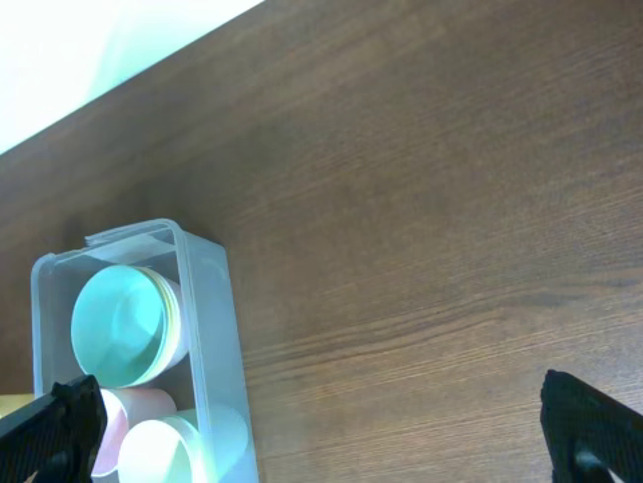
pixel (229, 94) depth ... 50.9 centimeters
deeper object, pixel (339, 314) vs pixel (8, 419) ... Pixel (339, 314)
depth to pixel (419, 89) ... 43.0 centimeters
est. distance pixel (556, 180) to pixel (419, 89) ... 15.3 centimeters
